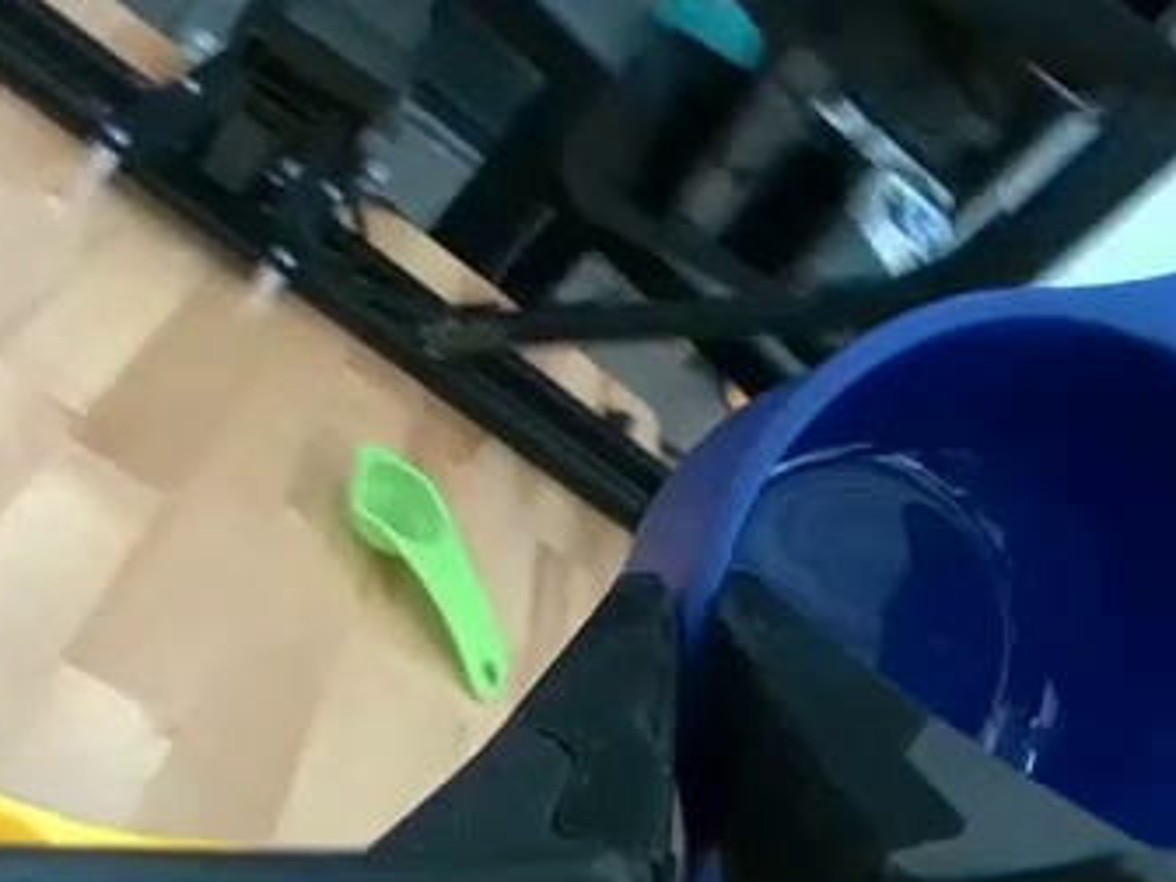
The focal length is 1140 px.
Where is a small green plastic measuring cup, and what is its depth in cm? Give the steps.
Position in the image: (397, 505)
Edges: (358, 455), (507, 663)
Size in pixels = sqrt((507 - 358)^2 + (663 - 455)^2) = 256 px
Actual size ≈ 12.4 cm
Distance = focal length * actual size / size in pixels = 1140 * 12.4 / 256 = 55.2 cm
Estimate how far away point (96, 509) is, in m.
0.452
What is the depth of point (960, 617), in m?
0.153
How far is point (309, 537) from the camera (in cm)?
52.8
